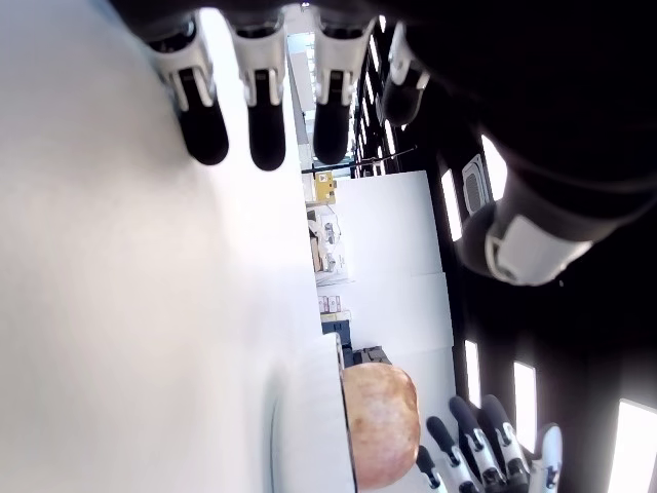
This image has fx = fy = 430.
<question>How big is the depth gap between point x=360, y=441 and point x=143, y=378?
a. 0.07 meters
b. 0.13 meters</question>
<answer>b</answer>
<question>Estimate how far from the lens point x=103, y=279 is.
a. 0.08 meters
b. 0.05 meters</question>
<answer>a</answer>
<question>Has point x=68, y=72 got more than 0.1 meters of space between it and the camera?
a. No
b. Yes</question>
<answer>a</answer>
<question>Has point x=196, y=274 got more than 0.07 meters of space between it and the camera?
a. No
b. Yes</question>
<answer>b</answer>
<question>Which one is closer up, point x=44, y=253 or point x=424, y=346?
a. point x=424, y=346
b. point x=44, y=253</question>
<answer>b</answer>
<question>Please give distance of point x=143, y=378 from point x=196, y=274.
a. 0.18 meters
b. 0.05 meters
c. 0.10 meters
d. 0.03 meters</question>
<answer>b</answer>
